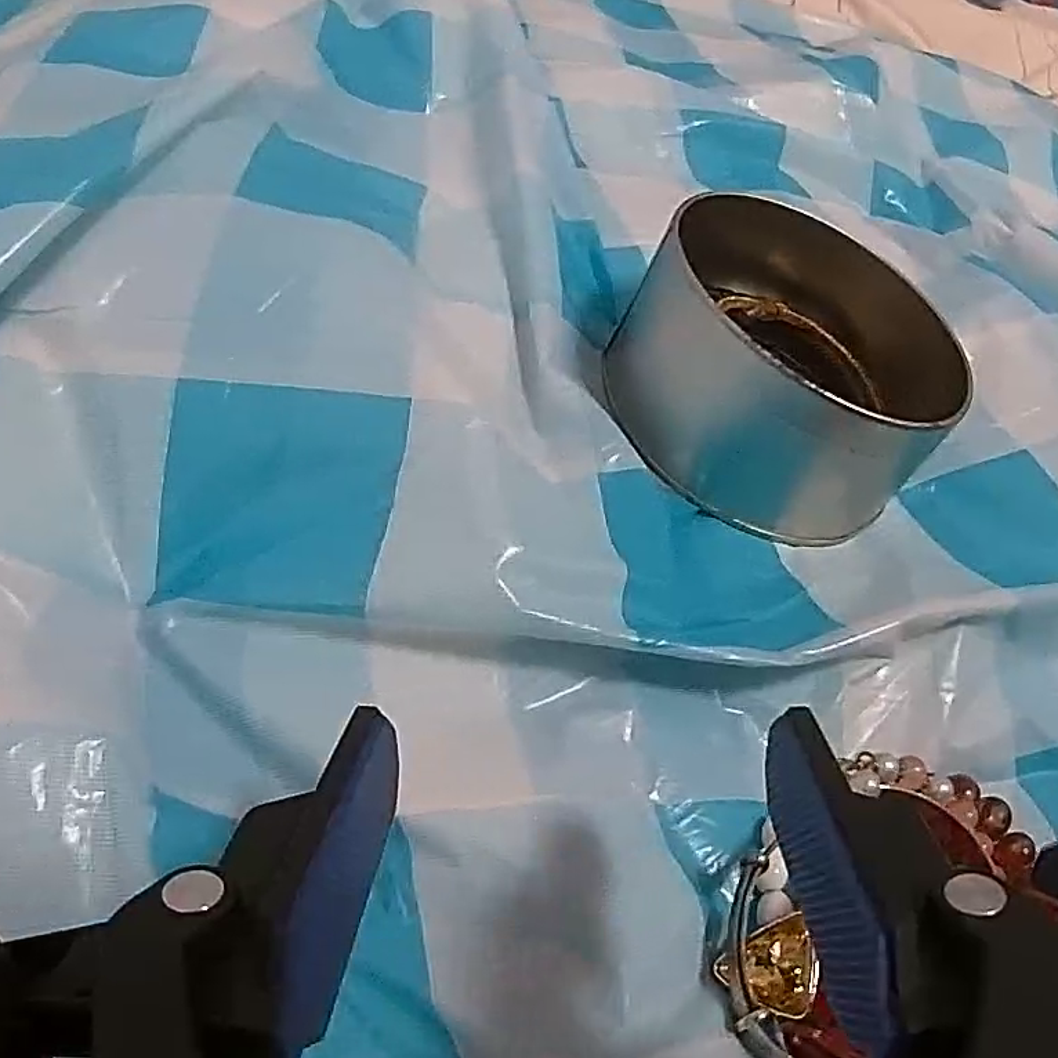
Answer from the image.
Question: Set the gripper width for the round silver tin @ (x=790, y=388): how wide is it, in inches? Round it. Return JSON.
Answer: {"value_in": 4}

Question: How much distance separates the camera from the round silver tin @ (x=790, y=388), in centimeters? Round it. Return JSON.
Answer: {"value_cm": 19}

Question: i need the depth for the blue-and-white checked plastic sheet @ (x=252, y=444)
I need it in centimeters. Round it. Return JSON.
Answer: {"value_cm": 18}

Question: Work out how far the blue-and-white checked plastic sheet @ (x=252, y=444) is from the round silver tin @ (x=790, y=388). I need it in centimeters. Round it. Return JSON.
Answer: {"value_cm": 13}

